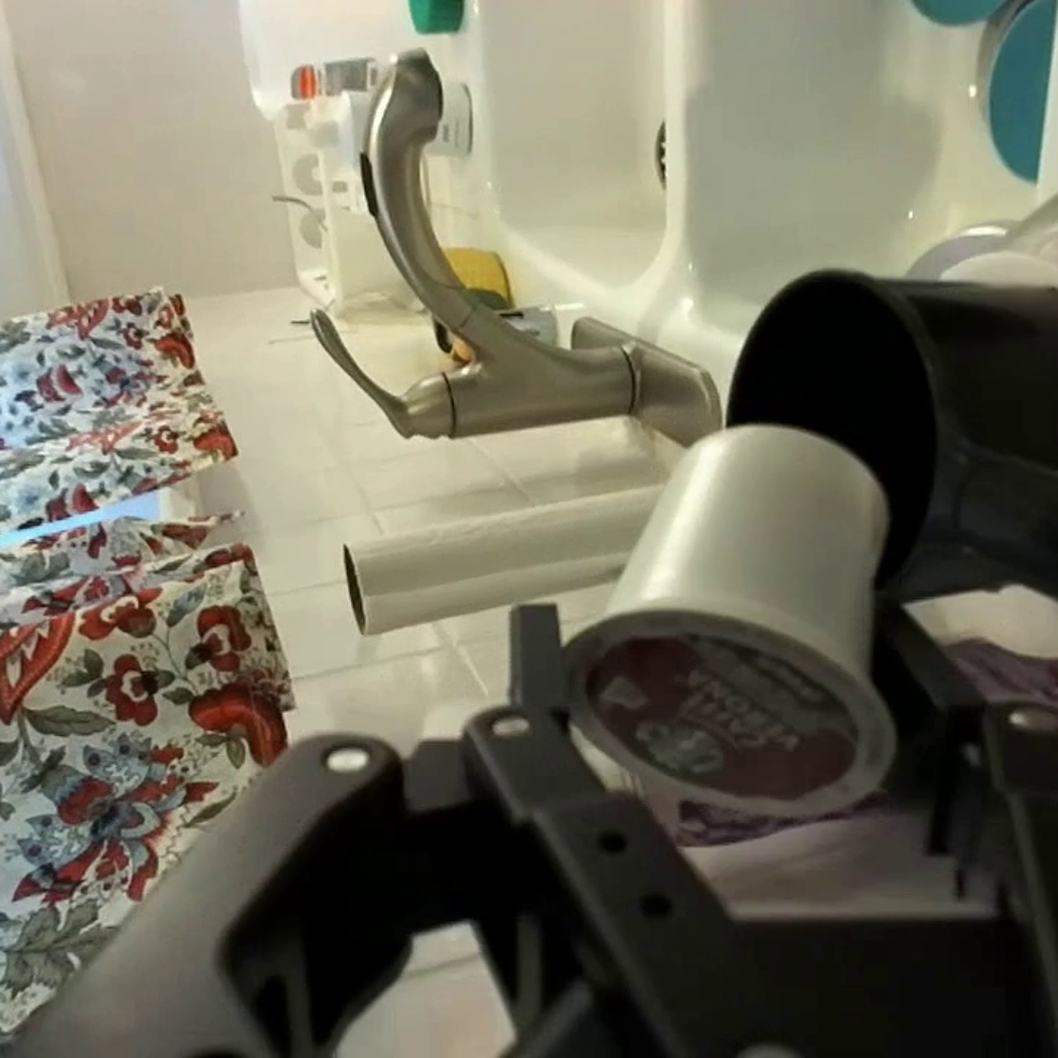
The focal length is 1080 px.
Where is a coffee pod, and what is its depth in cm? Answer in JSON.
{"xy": [717, 670], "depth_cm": 14.2}
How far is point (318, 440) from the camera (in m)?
0.92
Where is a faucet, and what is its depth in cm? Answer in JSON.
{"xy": [534, 384], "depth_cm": 77.5}
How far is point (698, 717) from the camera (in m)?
0.15
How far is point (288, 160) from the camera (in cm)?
120.2
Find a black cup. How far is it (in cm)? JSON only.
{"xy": [964, 379], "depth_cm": 21.1}
